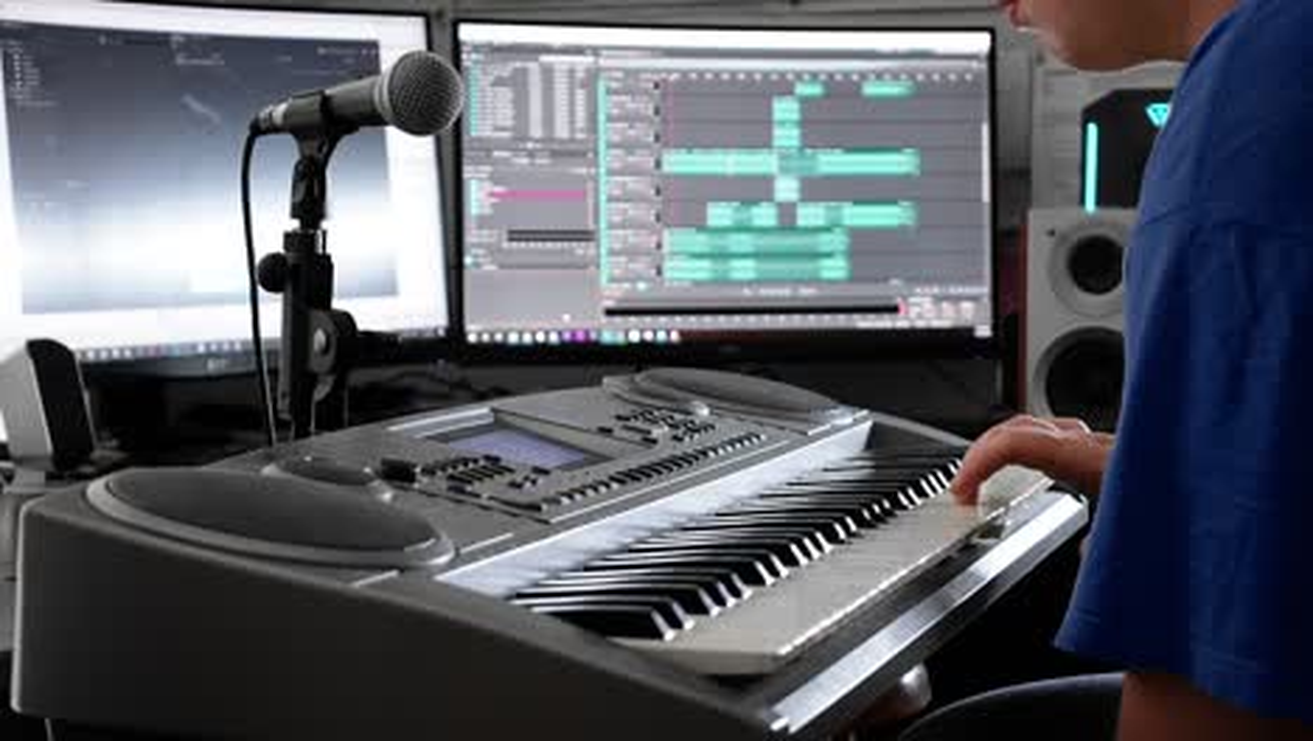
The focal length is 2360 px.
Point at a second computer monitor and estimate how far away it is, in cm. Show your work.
Location: (728, 186)
Edges: (464, 186), (991, 186)
Size in pixels = 991 - 464 = 527 px
Actual size ≈ 49.9 cm
Distance from the camera = focal length · actual size / size in pixels = 2360 · 49.9 / 527 = 223.5 cm
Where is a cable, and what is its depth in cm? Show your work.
Location: (256, 296)
Edges: (248, 133), (267, 444)
Size in pixels = √((267 - 248)² + (444 - 133)²) = 312 px
Actual size ≈ 21.8 cm
Distance from the camera = focal length · actual size / size in pixels = 2360 · 21.8 / 312 = 164.9 cm
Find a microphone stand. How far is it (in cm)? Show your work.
Location: (310, 298)
Edges: (312, 433), (321, 96)
Size in pixels = √((321 - 312)² + (433 - 96)²) = 337 px
Actual size ≈ 22.2 cm
Distance from the camera = focal length · actual size / size in pixels = 2360 · 22.2 / 337 = 155.5 cm
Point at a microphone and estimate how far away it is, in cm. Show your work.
Location: (377, 102)
Edges: (251, 124), (464, 88)
Size in pixels = √((464 - 251)² + (124 - 88)²) = 216 px
Actual size ≈ 13.7 cm
Distance from the camera = focal length · actual size / size in pixels = 2360 · 13.7 / 216 = 149.7 cm
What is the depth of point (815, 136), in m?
2.244
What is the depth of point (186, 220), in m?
1.982
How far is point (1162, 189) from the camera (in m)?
1.207
